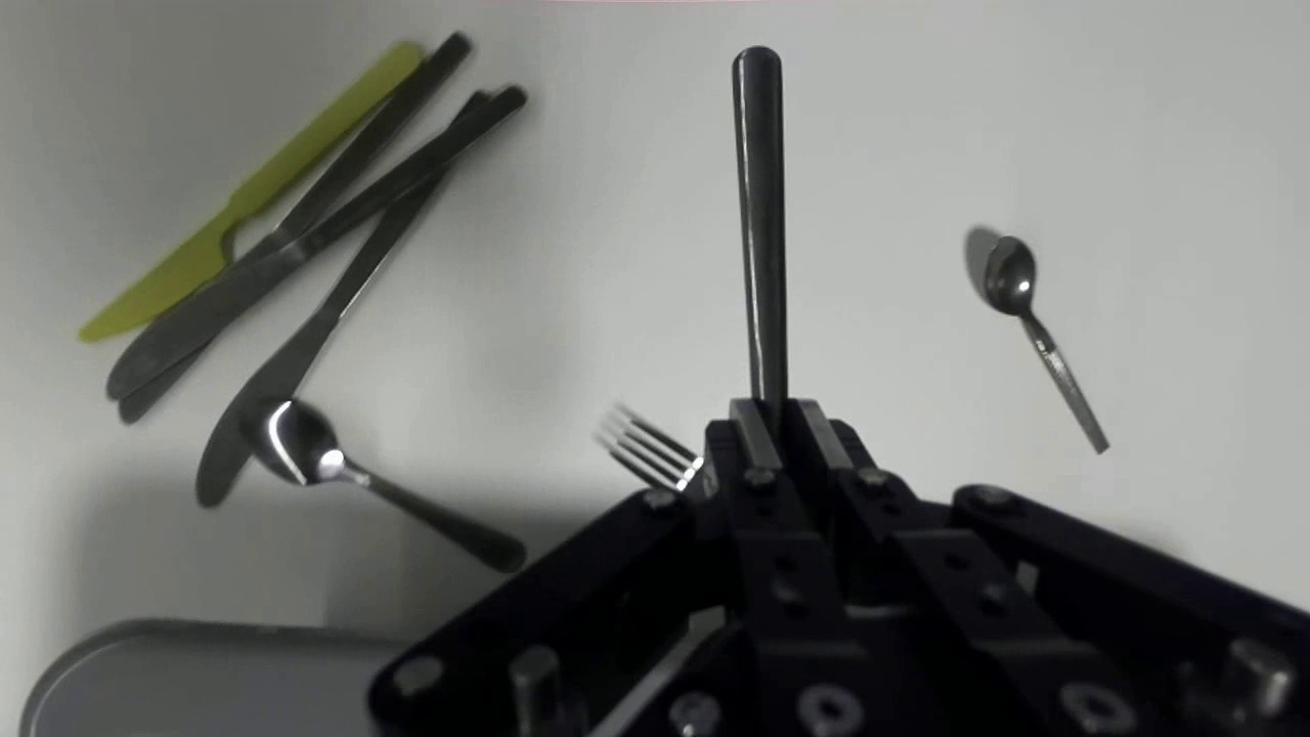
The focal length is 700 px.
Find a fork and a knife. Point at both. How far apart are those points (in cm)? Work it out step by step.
Fork: at (661, 462), depth ≈ 33.4 cm
Knife: at (216, 305), depth ≈ 29.6 cm
Difference in the image plane ≈ 20.2 cm
Depth difference = 33.4 − 29.6 = 3.8 cm
Distance = √(difference in the image plane² + depth difference²) = √(20.2² + 3.8²) = 20.6 cm
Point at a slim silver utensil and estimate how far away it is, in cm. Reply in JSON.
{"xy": [274, 382], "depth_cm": 30.3}
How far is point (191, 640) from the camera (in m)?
0.22
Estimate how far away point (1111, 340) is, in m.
0.37
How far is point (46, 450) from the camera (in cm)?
29.1
